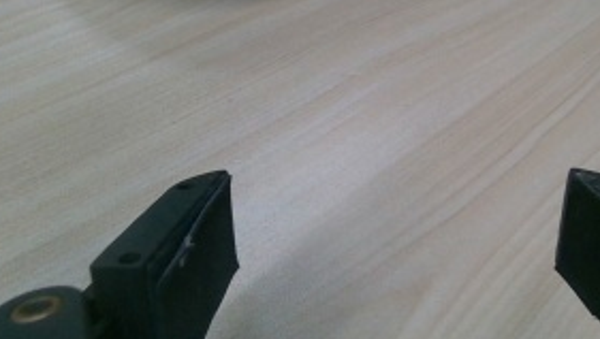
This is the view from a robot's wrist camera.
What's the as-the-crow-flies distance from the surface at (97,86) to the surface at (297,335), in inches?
Straight line: 4.2 in.
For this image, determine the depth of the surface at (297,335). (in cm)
I'd say 13.4 cm.
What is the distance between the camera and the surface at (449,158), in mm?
168 mm or so.
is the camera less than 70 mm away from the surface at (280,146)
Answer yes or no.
no
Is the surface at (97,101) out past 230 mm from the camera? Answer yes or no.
no
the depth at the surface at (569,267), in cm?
It's roughly 9.0 cm from the lens.
